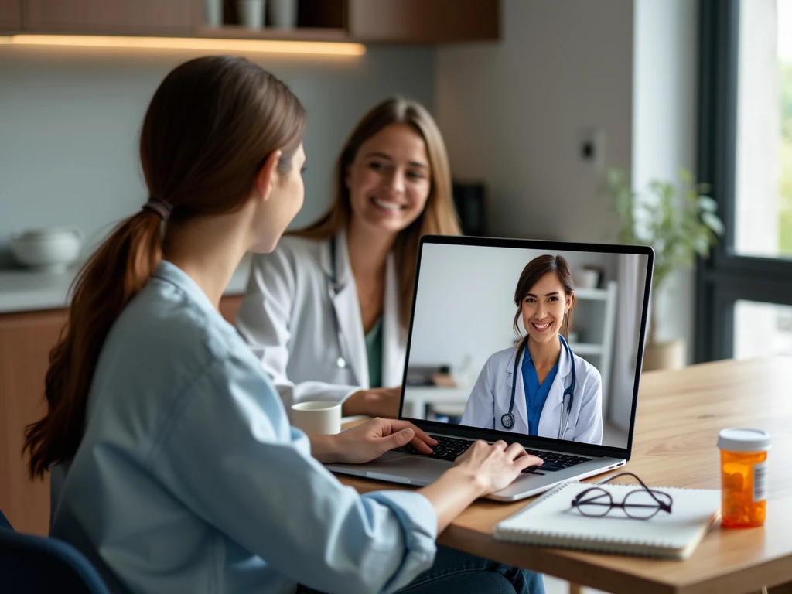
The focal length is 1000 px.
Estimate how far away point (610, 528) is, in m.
1.08
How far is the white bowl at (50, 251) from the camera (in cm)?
300.4
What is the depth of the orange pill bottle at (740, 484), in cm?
110.2
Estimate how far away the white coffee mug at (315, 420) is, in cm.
149.9
